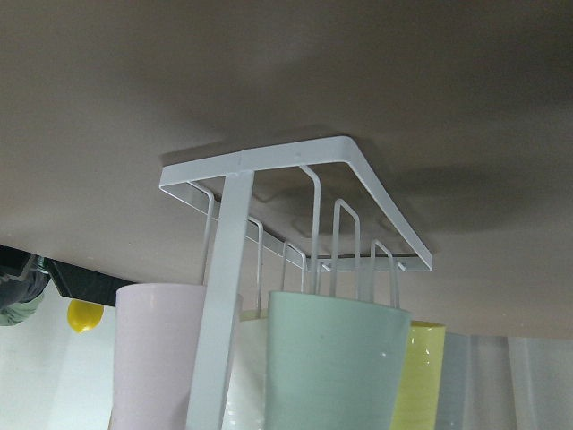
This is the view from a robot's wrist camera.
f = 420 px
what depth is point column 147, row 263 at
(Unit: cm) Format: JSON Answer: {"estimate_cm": 55.9}
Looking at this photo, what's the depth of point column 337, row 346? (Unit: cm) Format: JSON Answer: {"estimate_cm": 19.0}
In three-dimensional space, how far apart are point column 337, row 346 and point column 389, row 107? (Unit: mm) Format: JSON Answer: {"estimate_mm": 111}
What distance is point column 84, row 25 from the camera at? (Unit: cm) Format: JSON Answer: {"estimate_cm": 15.9}
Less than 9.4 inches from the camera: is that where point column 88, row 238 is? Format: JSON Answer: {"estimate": false}
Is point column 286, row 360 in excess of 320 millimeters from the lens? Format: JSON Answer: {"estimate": false}
